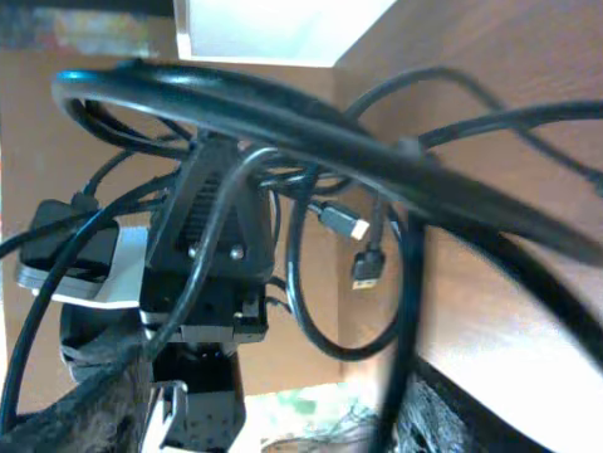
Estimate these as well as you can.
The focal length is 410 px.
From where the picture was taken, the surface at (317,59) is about 1.01m away.
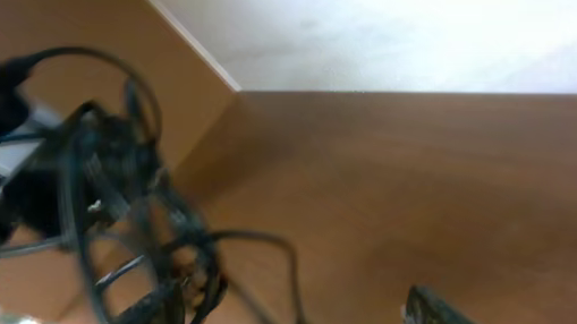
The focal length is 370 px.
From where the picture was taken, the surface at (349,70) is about 0.71m away.
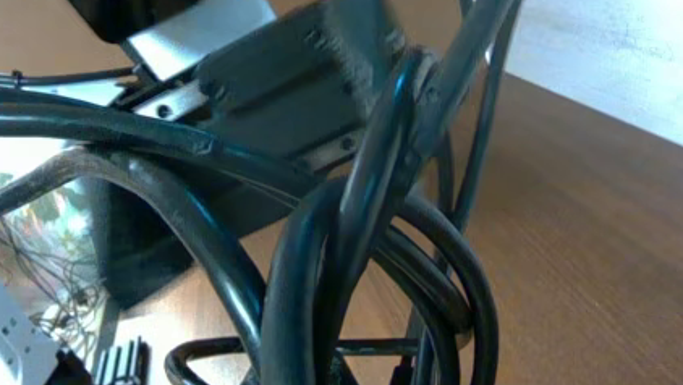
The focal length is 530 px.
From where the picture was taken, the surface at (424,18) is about 1.02m away.
